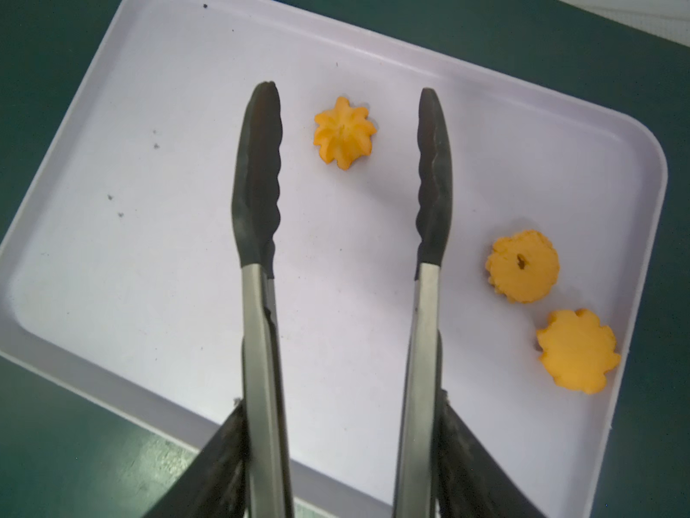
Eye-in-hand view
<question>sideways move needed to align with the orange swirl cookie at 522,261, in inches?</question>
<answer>Right by 4.4 in.</answer>
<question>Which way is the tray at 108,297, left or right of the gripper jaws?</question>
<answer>Left.</answer>
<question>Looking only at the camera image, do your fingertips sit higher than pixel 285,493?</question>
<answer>Yes.</answer>
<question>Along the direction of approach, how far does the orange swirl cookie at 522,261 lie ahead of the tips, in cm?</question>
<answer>9.8 cm.</answer>
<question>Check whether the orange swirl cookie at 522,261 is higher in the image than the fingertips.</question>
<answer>Yes.</answer>
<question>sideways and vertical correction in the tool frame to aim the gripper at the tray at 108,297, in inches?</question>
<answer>Left by 6.3 in, down by 1.0 in.</answer>
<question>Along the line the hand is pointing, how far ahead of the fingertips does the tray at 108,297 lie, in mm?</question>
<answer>101 mm.</answer>
